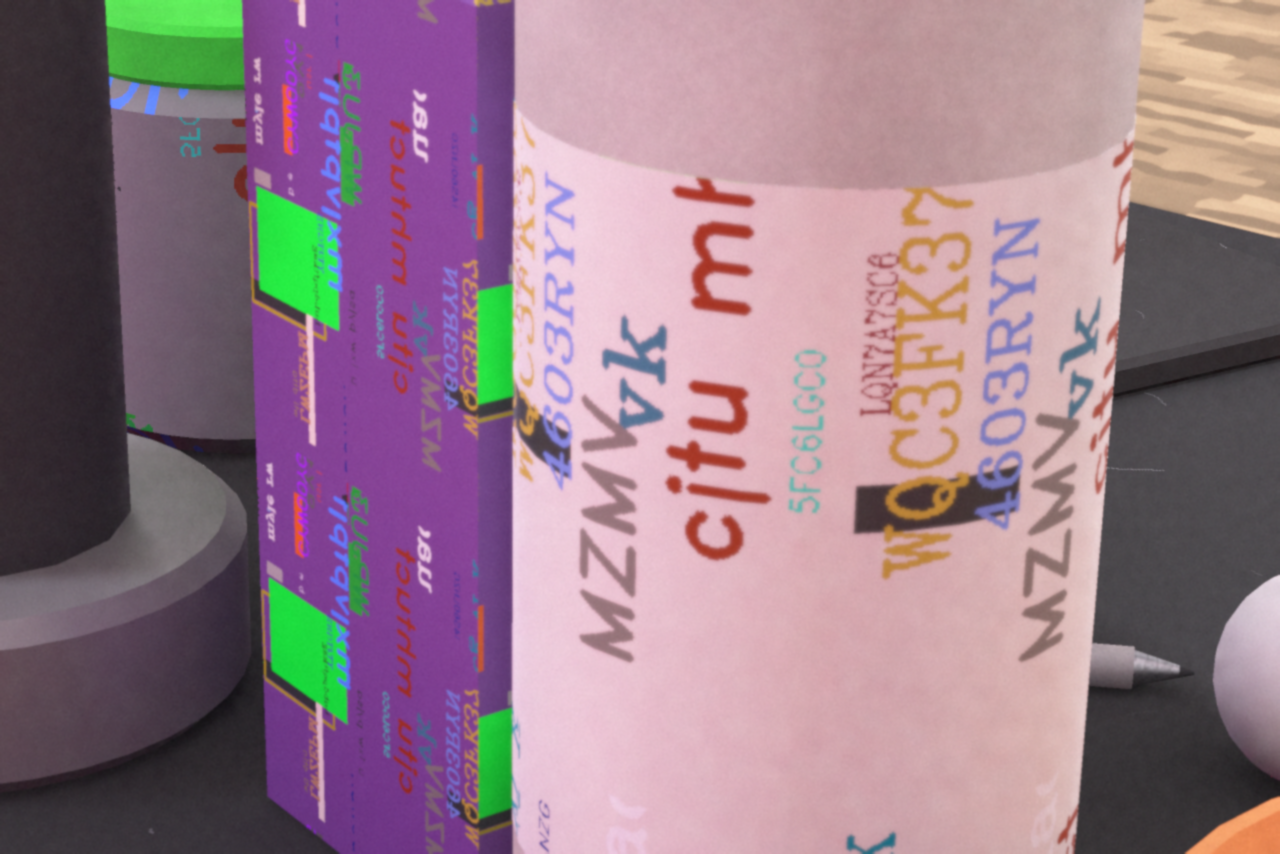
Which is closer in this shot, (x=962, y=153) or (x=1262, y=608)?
(x=962, y=153)

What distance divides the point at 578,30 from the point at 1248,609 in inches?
8.57

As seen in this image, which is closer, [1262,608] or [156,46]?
[1262,608]

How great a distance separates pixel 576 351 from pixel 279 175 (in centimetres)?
10.6

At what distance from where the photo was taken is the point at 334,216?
46.9 centimetres

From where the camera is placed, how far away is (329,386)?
482 mm

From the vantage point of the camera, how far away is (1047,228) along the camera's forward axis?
1.252 feet

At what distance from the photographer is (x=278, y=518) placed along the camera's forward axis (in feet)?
1.664

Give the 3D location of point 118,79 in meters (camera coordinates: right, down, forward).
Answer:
(-0.121, -0.081, 0.667)

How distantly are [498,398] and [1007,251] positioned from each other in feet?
0.329

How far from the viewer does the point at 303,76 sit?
46.8cm

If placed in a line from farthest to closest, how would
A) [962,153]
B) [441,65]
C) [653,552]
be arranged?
[441,65], [653,552], [962,153]

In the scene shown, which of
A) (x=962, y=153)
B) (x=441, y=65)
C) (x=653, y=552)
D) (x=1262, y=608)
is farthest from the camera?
(x=1262, y=608)

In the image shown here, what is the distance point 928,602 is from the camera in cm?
39.3

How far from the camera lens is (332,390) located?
0.482 metres

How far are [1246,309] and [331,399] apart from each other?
36.5cm

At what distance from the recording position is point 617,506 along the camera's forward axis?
397mm

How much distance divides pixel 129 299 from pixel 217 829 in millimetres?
192

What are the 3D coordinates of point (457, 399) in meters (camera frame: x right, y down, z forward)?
(-0.029, -0.004, 0.450)

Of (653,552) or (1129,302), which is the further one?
(1129,302)

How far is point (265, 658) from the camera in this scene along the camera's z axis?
523 millimetres

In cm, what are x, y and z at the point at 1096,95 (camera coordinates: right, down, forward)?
(6.1, -4.4, 38.2)

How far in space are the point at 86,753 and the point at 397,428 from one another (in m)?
0.111
